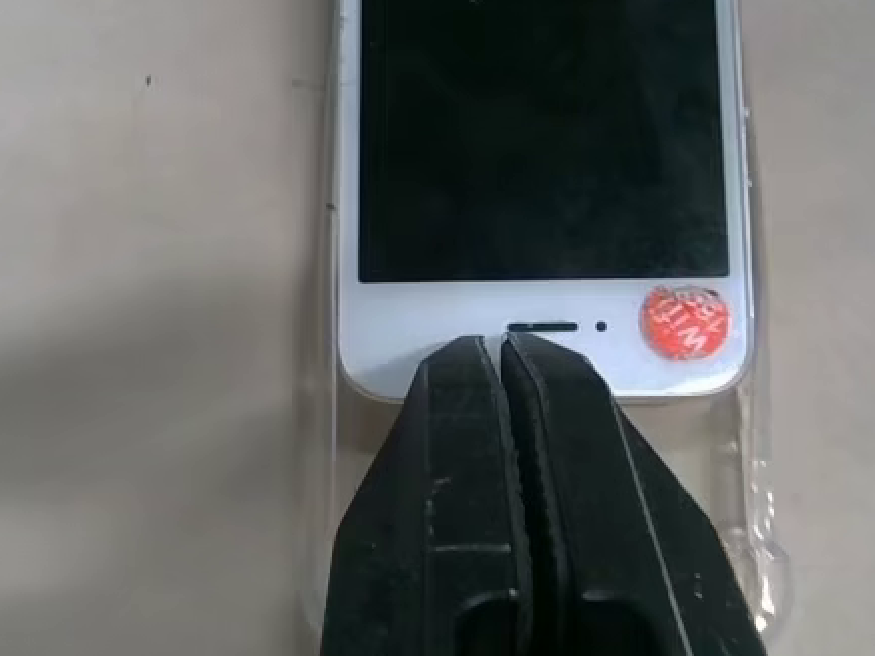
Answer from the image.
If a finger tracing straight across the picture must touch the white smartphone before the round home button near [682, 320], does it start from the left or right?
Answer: left
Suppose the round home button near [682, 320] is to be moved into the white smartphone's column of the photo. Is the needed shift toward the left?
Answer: yes
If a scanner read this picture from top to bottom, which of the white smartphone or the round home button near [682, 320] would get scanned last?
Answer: the round home button
